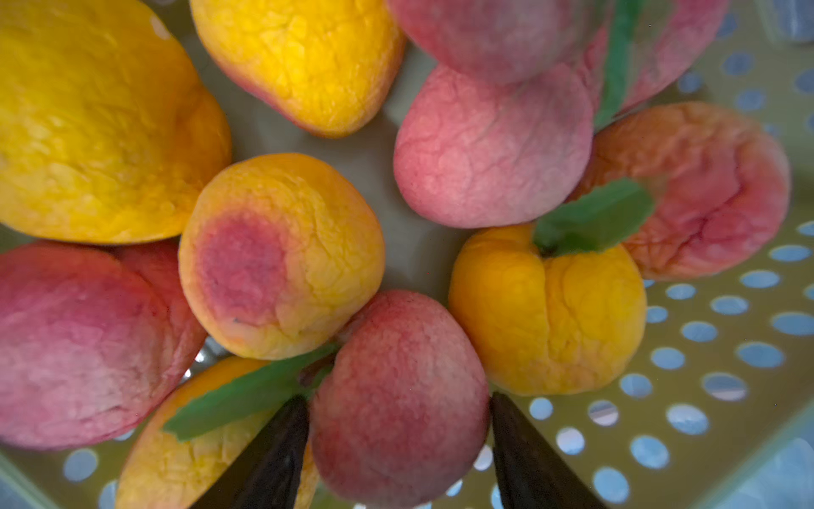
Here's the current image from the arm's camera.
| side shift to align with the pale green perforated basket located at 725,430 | right by 8.8cm |
